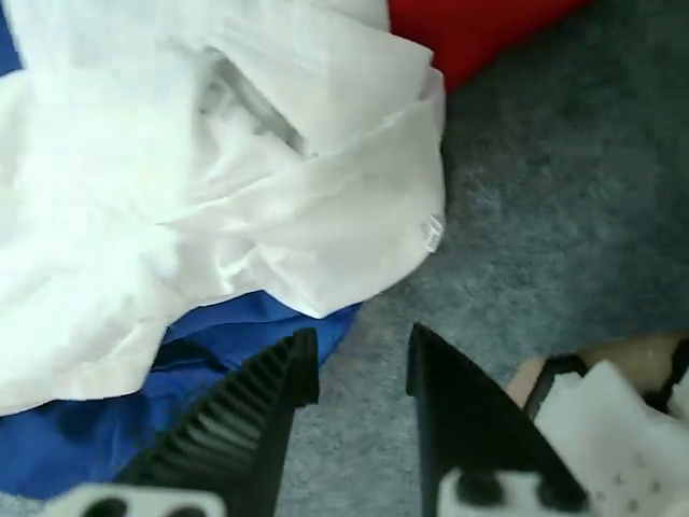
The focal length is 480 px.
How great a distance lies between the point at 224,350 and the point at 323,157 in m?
0.11

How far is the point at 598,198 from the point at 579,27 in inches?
2.61

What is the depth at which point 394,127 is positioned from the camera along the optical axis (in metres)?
0.16

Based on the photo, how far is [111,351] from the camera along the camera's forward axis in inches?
7.63

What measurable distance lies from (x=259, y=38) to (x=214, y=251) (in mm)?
81

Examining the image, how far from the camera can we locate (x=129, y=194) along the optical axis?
18.1cm

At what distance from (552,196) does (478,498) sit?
0.517 feet

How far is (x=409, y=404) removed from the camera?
0.24 m

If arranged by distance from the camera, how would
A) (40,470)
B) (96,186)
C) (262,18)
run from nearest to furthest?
(262,18) < (96,186) < (40,470)

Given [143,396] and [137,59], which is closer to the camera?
[137,59]

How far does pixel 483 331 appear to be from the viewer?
0.22 meters

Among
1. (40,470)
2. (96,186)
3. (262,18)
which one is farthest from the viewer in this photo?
(40,470)

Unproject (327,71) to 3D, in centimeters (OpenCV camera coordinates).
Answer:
(-0.5, -6.0, 15.6)

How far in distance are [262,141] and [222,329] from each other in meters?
0.10

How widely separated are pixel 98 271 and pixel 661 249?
0.23 m

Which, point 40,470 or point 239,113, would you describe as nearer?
point 239,113

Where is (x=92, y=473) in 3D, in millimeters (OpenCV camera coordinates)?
(-112, 95, 218)

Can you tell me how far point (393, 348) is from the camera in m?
0.23

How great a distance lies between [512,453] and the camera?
0.276ft

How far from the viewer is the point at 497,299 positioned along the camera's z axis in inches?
8.44

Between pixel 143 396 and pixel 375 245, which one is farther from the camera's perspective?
pixel 143 396

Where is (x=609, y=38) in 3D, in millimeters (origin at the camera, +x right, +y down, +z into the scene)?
(101, -84, 184)

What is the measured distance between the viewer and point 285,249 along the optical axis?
0.18m
